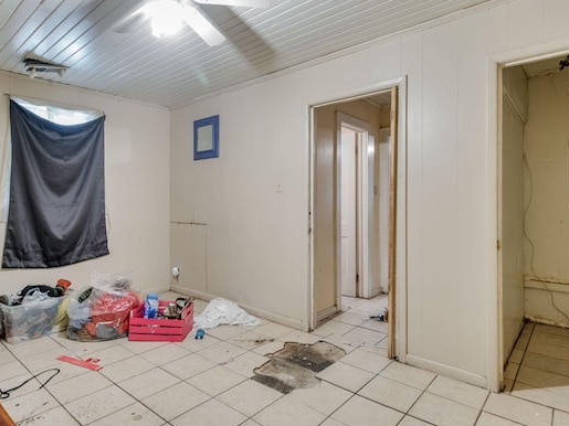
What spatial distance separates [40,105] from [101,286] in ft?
6.60

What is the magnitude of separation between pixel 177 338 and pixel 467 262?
243cm

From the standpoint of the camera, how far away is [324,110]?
11.9ft

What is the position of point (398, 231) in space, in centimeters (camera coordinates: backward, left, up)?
(-269, -88, -14)

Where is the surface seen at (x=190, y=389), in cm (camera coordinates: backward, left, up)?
(-229, 62, -116)

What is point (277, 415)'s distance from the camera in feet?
6.62

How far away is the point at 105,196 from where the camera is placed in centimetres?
409

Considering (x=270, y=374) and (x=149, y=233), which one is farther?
(x=149, y=233)

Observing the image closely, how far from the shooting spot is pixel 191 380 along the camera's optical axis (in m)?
2.40

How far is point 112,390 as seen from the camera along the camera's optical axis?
226 cm

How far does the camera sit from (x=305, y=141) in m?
3.25

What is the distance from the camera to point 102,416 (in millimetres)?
1983

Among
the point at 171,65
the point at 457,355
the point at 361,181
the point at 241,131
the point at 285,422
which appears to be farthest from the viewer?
the point at 361,181

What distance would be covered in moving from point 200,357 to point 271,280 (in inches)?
41.7

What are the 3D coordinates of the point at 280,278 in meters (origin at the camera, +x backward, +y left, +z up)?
(-3.48, 0.04, -0.66)

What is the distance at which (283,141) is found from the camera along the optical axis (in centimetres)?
341

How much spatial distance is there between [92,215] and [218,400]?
2.76 meters

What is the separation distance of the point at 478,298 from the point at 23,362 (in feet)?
10.9

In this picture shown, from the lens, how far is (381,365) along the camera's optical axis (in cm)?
262

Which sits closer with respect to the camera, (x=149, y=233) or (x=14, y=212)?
(x=14, y=212)

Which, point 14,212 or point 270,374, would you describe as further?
point 14,212

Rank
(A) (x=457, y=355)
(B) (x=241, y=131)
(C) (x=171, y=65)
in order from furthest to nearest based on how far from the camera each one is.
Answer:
(B) (x=241, y=131)
(C) (x=171, y=65)
(A) (x=457, y=355)

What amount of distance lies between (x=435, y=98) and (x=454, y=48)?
350 millimetres
